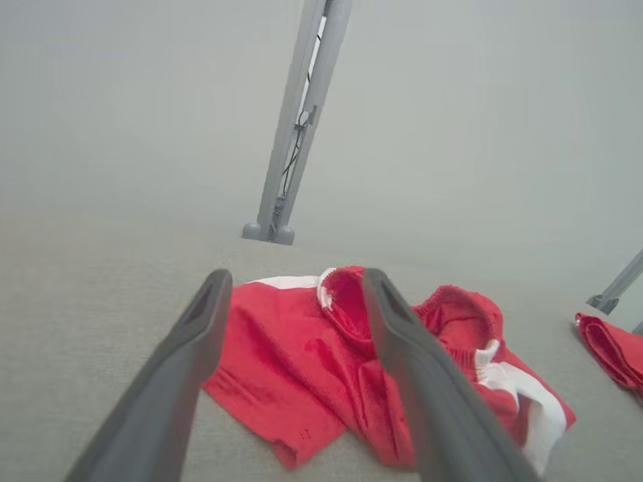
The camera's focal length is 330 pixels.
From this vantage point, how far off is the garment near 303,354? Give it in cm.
22.9
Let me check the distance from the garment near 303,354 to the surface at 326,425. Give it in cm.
4.8
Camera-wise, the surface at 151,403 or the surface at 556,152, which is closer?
surface at 151,403
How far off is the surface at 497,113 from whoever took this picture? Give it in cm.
67.1
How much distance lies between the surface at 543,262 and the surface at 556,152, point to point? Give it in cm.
30.8
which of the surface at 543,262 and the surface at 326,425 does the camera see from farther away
surface at 543,262
